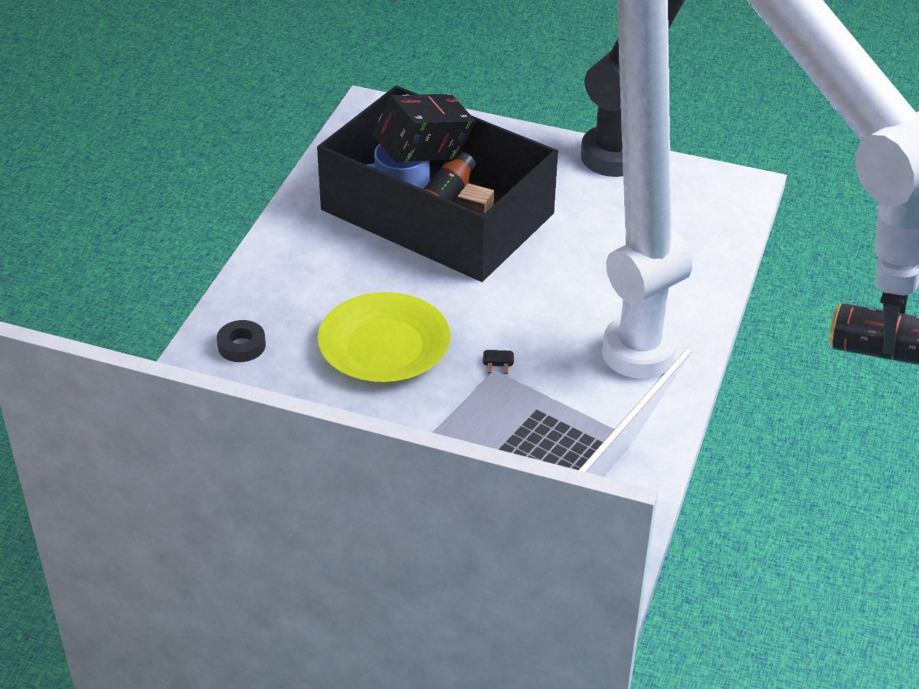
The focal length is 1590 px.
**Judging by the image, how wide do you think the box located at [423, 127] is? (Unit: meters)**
0.10

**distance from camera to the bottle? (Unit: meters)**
2.38

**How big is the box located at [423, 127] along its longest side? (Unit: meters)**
0.15

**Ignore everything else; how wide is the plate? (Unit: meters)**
0.18

